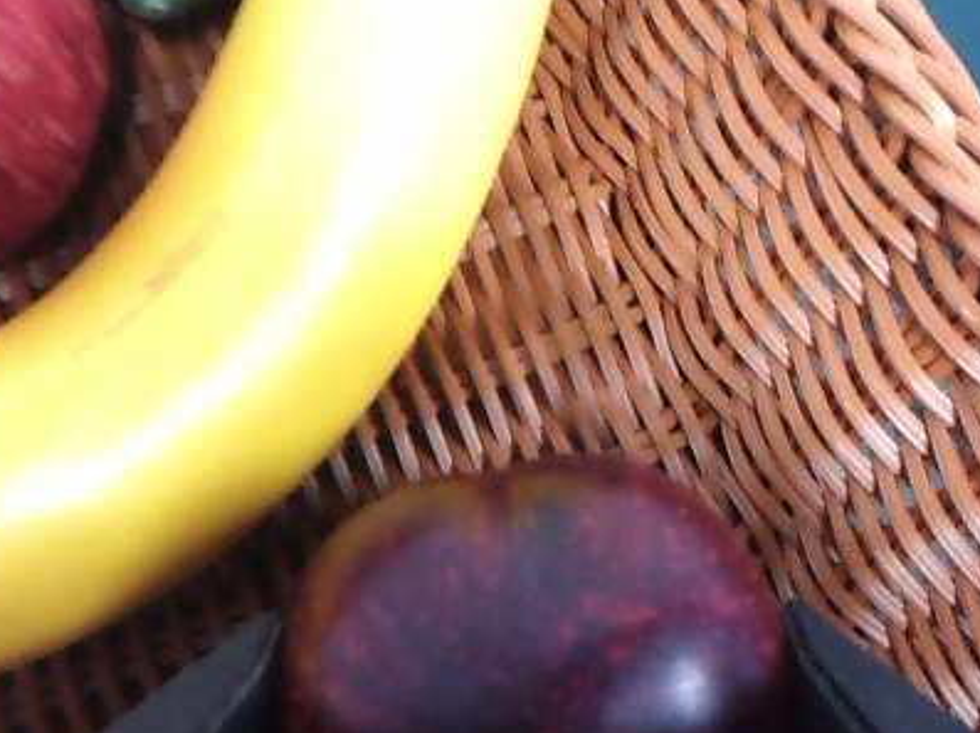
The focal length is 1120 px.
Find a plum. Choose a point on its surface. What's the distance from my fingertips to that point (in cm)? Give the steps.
Where the fingertips would meet: at (545, 640), depth ≈ 12.3 cm
Plum: at (536, 716), depth ≈ 9.4 cm
Ahead = object depth - fingertip depth = 9.4 - 12.3 = -2.9 cm
Right of the fingertips ≈ -0.1 cm
Down from the fingertips ≈ -0.1 cm
Straight-line distance = sqrt(ahead^2 + right^2 + down^2) = sqrt((-2.9)^2 + (-0.1)^2 + (-0.1)^2) = 2.9 cm
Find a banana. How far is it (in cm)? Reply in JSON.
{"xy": [176, 297], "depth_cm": 13.5}
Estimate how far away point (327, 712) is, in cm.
9.9
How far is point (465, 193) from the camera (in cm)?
15.0
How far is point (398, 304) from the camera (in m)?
0.146
